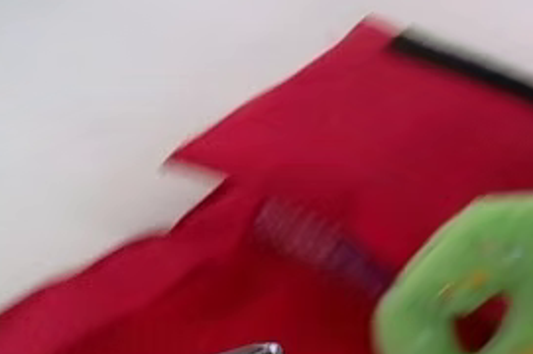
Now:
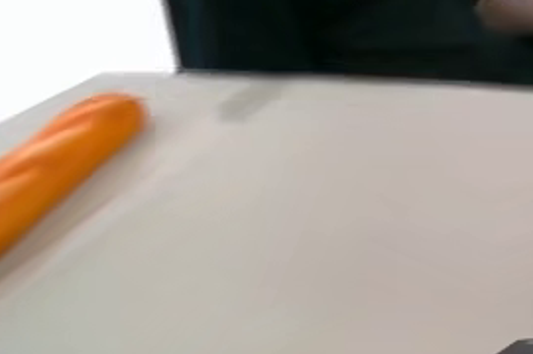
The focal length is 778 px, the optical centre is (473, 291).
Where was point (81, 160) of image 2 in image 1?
out of view
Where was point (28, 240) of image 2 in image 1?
out of view
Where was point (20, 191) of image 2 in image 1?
out of view
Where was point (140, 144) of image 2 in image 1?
out of view
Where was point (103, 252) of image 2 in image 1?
out of view
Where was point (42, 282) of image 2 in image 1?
out of view
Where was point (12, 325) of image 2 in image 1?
out of view
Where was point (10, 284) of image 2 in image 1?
out of view
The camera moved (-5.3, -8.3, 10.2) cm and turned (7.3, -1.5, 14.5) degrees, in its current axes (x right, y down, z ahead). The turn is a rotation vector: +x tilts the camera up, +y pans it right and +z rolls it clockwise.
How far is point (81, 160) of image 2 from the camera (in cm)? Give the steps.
Same point in image 1: out of view, so can't triangulate
Depth by eye ≈ 50.4 cm
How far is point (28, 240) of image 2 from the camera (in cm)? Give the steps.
Same point in image 1: out of view, so can't triangulate
Depth by eye ≈ 43.9 cm
